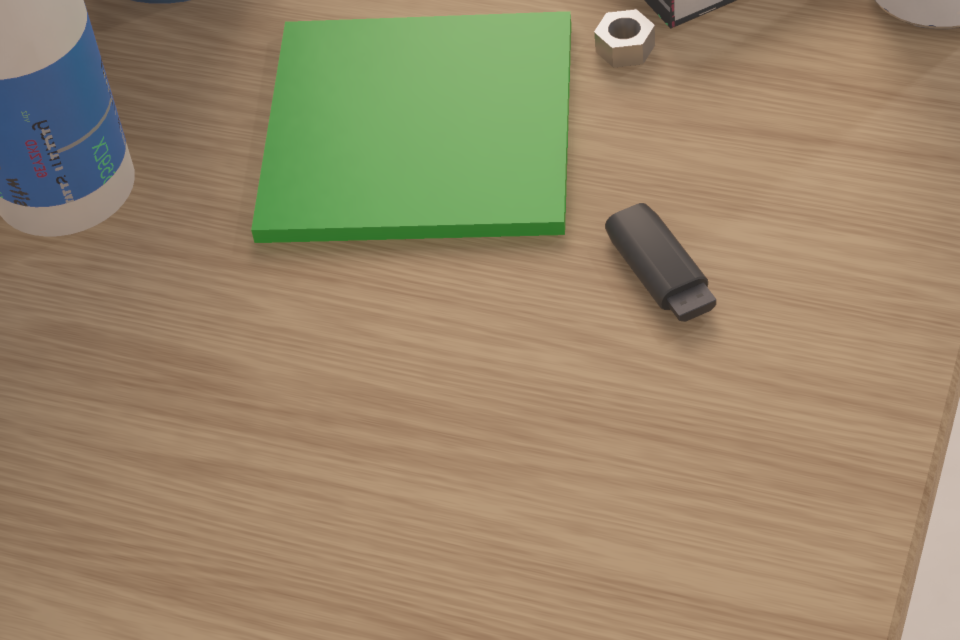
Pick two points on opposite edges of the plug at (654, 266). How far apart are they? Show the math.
True span ≈ 1.8 cm
Edge pixels: (639, 278), (682, 246)
Span in the image = sqrt((682 - 639)^2 + (278 - 246)^2) = 54 px
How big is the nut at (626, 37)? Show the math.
True span ≈ 2.2 cm
Edge pixels: (595, 40), (654, 36)
Span in the image = sqrt((654 - 595)^2 + (40 - 36)^2) = 59 px
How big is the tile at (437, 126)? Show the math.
True span ≈ 10.8 cm
Edge pixels: (267, 131), (567, 123)
Span in the image = sqrt((567 - 267)^2 + (131 - 123)^2) = 300 px
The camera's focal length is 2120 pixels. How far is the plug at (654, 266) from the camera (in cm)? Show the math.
Distance = focal length * true span / span in the image = 2120 * 1.8 / 54 = 70.7 cm
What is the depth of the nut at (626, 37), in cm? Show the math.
Distance = focal length * true span / span in the image = 2120 * 2.2 / 59 = 79.1 cm
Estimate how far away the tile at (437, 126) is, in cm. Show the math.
Distance = focal length * true span / span in the image = 2120 * 10.8 / 300 = 76.3 cm
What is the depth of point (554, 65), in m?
0.77
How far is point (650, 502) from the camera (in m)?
0.65
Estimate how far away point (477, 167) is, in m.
0.74
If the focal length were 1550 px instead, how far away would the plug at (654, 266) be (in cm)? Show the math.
Distance = focal length * true span / span in the image = 1550 * 1.8 / 54 = 51.7 cm
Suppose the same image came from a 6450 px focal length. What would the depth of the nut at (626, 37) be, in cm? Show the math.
Distance = focal length * true span / span in the image = 6450 * 2.2 / 59 = 240.5 cm
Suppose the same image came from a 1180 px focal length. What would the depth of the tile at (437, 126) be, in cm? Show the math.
Distance = focal length * true span / span in the image = 1180 * 10.8 / 300 = 42.5 cm
